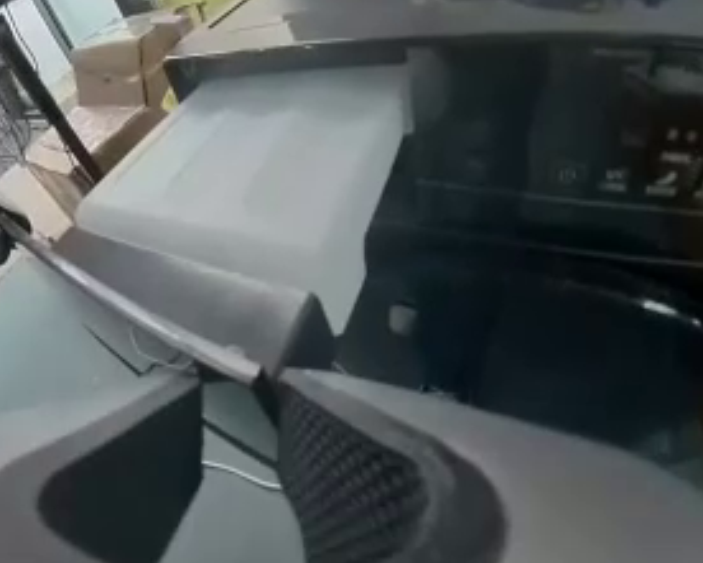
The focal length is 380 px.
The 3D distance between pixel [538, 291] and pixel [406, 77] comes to 16.1 cm.
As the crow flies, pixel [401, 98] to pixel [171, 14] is 128.7 cm.
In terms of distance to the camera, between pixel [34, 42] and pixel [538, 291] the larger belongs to pixel [34, 42].
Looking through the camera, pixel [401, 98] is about 20.6 cm away.
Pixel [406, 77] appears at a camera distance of 19.8 cm.
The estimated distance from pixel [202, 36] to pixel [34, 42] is 262.9 cm.
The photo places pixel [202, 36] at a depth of 25.8 cm.
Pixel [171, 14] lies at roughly 99.7 cm from the camera.
